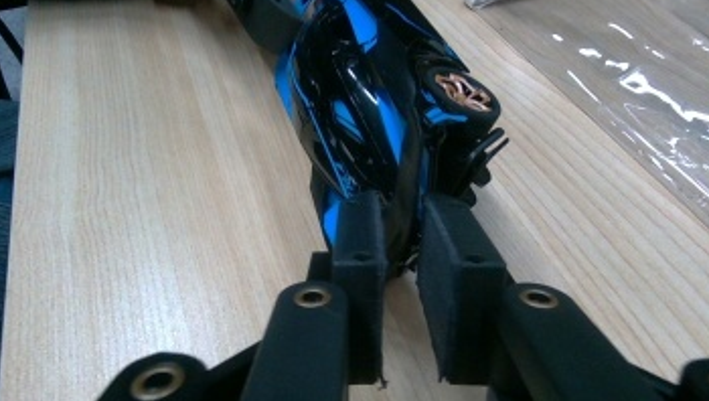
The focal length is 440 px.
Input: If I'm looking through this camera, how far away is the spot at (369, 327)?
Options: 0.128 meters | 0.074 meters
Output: 0.074 meters
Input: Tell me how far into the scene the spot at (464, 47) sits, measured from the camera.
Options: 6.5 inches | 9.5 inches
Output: 9.5 inches
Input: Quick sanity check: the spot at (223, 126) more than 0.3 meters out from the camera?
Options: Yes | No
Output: No
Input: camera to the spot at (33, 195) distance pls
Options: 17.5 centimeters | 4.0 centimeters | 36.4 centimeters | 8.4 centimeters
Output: 17.5 centimeters
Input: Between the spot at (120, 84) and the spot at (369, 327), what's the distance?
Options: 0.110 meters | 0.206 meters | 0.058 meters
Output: 0.206 meters
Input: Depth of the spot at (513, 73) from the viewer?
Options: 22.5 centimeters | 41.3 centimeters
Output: 22.5 centimeters
